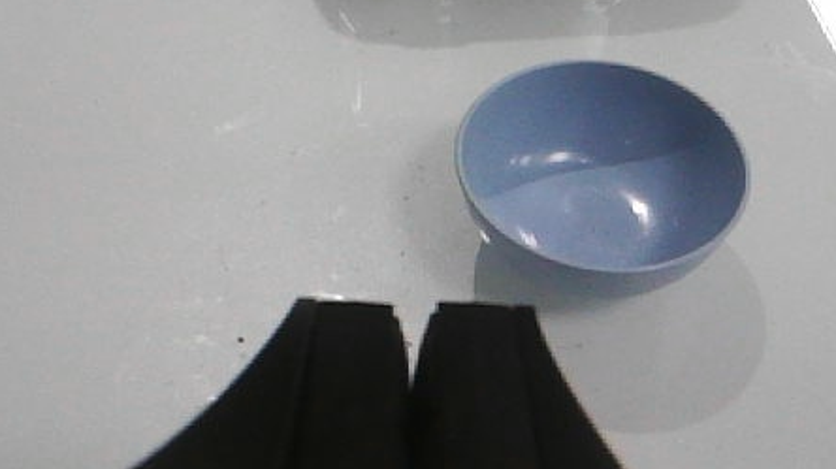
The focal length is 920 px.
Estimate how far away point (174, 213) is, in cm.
47.9
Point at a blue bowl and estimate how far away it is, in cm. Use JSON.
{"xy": [595, 168], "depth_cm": 48.7}
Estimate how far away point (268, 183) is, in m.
0.49
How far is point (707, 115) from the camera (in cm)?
45.1
